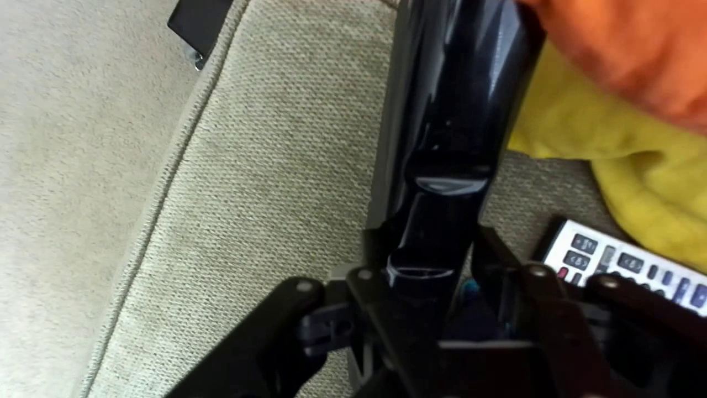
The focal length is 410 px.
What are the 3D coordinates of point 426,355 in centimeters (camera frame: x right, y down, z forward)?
(1.5, 3.2, 8.4)

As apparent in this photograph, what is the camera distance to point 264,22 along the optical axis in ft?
0.773

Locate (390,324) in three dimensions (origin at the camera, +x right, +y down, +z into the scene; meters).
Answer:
(0.008, 0.029, 0.095)

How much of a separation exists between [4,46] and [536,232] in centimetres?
88.7

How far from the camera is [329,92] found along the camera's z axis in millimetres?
237

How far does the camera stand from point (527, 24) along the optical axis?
0.362ft

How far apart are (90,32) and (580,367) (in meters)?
0.834

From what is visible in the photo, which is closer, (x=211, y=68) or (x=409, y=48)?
(x=409, y=48)

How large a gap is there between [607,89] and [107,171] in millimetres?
793

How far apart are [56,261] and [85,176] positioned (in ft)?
0.588

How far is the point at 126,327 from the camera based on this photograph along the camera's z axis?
0.275 meters

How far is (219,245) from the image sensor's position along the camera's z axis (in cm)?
25.5

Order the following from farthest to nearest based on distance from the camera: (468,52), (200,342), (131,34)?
(131,34) > (200,342) > (468,52)

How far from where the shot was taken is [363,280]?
0.123m

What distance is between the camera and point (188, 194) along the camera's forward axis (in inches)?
10.08

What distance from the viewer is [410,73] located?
0.122 m

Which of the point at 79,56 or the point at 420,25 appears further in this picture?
the point at 79,56

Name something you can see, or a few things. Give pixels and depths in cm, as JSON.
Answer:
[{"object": "seat", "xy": [265, 177], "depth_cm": 24.6}, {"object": "pale remote", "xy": [624, 265], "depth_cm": 23.7}, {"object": "glossy dark remote", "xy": [452, 121], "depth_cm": 12.6}]
